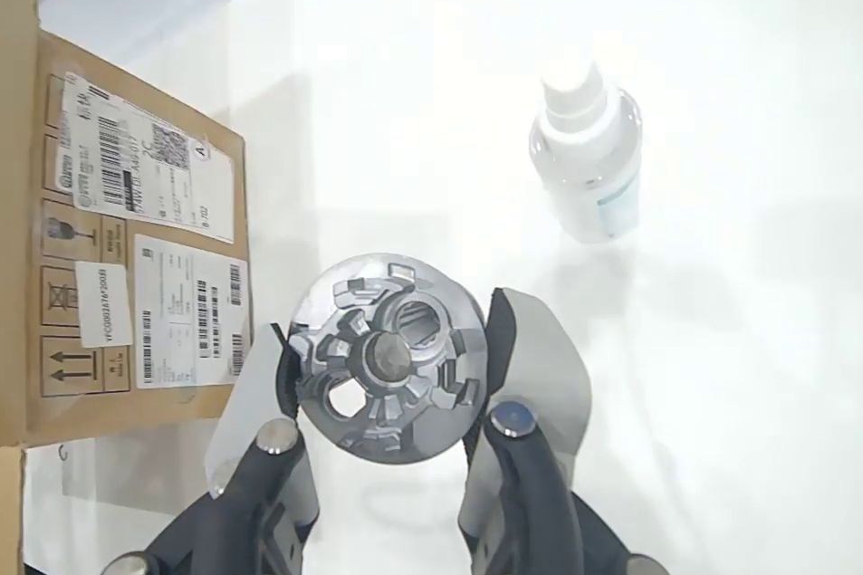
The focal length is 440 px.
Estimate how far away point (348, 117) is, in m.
0.325
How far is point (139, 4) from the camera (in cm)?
169.2
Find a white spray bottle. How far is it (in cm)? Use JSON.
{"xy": [589, 165], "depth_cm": 15.4}
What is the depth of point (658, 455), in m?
0.223
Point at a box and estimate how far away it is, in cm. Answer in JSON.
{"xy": [139, 226], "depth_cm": 28.0}
